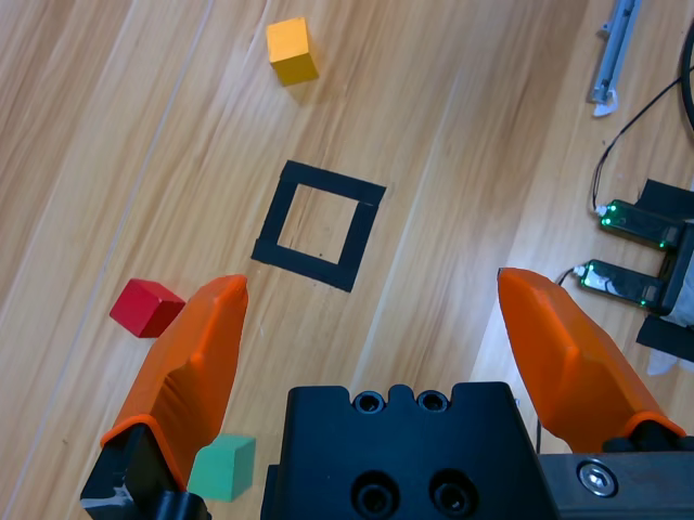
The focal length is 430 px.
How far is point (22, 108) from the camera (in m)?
0.501
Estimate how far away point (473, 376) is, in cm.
34.7
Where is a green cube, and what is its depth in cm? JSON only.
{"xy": [222, 468], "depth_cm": 33.7}
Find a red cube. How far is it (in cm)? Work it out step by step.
Position in the image: (145, 309)
Opposite edges: (130, 330), (162, 285)
Size in pixels = √((162 - 130)² + (330 - 285)²) = 55 px
Actual size ≈ 5.1 cm
Depth = focal length × actual size / size in pixels = 430 × 5.1 / 55 = 39.9 cm
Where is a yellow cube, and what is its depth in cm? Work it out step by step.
Position in the image: (290, 43)
Opposite edges: (269, 57), (311, 47)
Size in pixels = √((311 - 269)² + (57 - 47)²) = 43 px
Actual size ≈ 4.0 cm
Depth = focal length × actual size / size in pixels = 430 × 4.0 / 43 = 40.0 cm
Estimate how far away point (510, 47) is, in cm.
38.6
